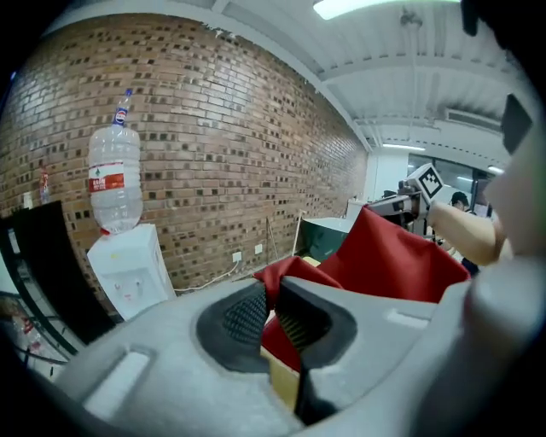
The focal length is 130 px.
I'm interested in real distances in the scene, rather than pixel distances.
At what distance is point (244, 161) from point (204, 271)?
0.997m

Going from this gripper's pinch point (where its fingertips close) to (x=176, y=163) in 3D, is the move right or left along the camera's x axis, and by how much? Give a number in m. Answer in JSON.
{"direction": "left", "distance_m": 0.626}

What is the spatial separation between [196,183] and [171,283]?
0.823m

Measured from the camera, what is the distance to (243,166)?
100.7 cm

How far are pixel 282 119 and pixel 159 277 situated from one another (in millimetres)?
1563

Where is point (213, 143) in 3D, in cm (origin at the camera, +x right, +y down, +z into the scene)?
(-42.0, -50.4, 80.5)

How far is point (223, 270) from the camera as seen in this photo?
43.76 inches

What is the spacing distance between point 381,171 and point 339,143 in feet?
9.504

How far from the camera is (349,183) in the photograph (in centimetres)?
280.3

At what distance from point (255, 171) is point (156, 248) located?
3.021 feet

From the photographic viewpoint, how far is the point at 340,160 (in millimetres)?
2219

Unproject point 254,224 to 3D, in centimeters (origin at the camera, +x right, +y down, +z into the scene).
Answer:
(-17.6, 9.0, 123.2)

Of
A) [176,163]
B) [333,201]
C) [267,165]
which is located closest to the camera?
[176,163]

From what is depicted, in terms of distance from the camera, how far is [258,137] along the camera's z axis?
101.9 centimetres

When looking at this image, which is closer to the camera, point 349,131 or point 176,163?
point 176,163

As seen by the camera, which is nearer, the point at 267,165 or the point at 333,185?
the point at 267,165

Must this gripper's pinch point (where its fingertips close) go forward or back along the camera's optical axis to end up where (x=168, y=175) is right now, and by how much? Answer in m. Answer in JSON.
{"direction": "forward", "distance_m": 0.561}

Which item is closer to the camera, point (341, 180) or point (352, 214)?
point (341, 180)

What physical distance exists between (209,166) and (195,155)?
0.399 feet

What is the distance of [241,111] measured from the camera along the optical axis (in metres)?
0.852

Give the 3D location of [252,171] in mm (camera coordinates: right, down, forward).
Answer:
(-172, -376, 1076)

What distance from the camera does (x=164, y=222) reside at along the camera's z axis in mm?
715

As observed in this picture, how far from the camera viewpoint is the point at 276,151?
1.187m

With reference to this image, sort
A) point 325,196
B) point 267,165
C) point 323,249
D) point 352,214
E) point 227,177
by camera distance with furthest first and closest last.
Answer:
1. point 352,214
2. point 325,196
3. point 323,249
4. point 267,165
5. point 227,177

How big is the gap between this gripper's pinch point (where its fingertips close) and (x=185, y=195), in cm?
91.4

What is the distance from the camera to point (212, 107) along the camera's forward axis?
2.333 ft

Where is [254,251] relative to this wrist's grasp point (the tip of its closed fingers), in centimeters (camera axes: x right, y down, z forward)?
(-19.9, 33.1, 120.4)
